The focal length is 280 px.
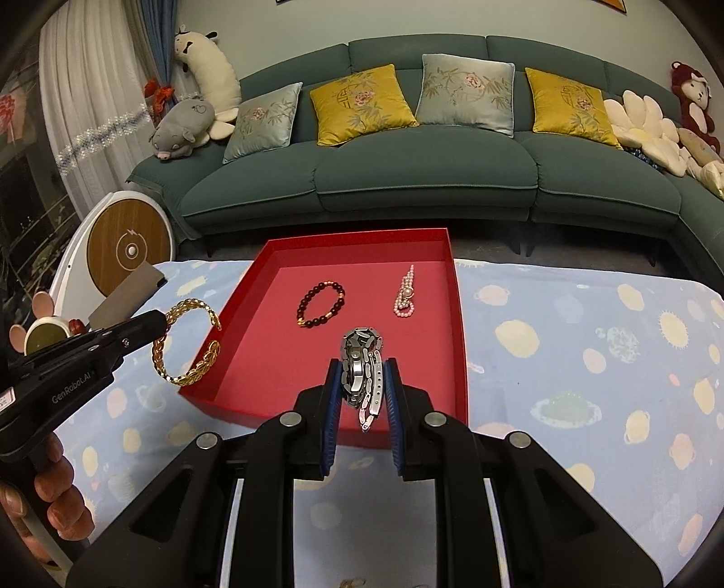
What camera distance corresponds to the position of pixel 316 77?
3.698ft

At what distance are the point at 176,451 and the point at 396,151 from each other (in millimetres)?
901

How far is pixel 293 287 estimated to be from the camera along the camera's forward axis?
0.356 metres

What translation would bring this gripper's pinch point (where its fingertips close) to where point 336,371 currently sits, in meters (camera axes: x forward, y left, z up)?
(-0.017, 0.012, 0.004)

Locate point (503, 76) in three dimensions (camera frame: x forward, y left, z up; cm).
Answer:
(78.0, -59.0, 90.4)

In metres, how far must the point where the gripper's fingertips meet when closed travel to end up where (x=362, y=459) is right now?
0.110

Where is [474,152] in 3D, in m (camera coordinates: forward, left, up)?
(0.715, -0.338, 0.425)

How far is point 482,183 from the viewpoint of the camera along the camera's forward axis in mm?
698

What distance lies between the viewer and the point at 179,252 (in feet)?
4.524

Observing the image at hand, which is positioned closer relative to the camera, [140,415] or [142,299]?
[140,415]

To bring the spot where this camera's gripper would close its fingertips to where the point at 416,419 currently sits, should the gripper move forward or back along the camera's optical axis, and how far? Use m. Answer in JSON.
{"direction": "back", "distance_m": 0.047}

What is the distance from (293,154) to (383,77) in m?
0.551

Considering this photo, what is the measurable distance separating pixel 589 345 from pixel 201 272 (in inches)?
22.71

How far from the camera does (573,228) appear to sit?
95.8cm

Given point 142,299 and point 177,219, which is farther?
point 177,219

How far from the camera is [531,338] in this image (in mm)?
237

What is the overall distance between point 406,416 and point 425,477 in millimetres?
22

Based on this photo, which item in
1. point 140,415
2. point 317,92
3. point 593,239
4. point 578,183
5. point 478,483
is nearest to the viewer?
point 478,483

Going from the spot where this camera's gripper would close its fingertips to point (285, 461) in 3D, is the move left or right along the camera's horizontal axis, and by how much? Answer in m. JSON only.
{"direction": "left", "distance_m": 0.021}

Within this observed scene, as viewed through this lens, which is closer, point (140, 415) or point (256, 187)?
point (140, 415)

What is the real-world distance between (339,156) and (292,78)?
82.5 centimetres

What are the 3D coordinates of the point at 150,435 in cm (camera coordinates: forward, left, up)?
(21.6, 24.1, -16.1)

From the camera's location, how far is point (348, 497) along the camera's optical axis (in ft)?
0.548

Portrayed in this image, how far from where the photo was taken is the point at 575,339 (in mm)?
221

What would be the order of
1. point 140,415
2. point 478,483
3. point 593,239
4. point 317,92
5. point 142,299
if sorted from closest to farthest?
point 478,483 → point 140,415 → point 142,299 → point 593,239 → point 317,92

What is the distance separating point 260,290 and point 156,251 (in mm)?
1036

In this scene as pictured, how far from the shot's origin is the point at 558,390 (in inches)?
7.52
